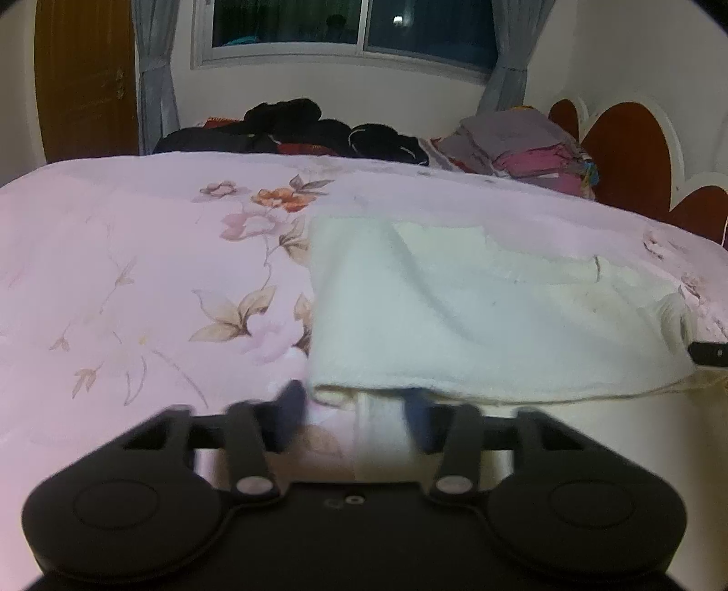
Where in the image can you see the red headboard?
(637, 151)

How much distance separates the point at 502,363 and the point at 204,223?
0.782ft

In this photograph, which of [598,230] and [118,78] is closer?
[598,230]

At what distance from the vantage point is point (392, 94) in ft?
4.980

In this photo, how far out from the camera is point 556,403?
0.162 meters

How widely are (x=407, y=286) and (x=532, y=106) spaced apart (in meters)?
1.992

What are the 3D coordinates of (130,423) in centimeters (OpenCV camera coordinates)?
(-10.6, 5.5, 12.7)

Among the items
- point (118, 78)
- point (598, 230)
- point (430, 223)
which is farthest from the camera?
point (118, 78)

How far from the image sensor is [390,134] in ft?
3.478

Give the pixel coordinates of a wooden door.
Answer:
[87, 81]

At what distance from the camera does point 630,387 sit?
0.171 m

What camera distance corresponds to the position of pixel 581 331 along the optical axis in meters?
0.207

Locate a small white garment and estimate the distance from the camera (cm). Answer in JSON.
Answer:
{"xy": [455, 318], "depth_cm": 19.1}

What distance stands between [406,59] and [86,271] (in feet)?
5.947

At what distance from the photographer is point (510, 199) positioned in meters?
0.370

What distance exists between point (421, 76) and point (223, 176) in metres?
1.638

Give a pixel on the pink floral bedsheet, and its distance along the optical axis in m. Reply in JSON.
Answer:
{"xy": [135, 272], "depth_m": 0.204}

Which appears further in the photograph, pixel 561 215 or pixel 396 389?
pixel 561 215

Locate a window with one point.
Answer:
(355,27)

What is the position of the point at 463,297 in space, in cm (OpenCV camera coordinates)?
(7.1, -0.6, 21.6)

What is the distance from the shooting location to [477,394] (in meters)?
0.150

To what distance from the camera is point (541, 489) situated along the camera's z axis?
5.3cm
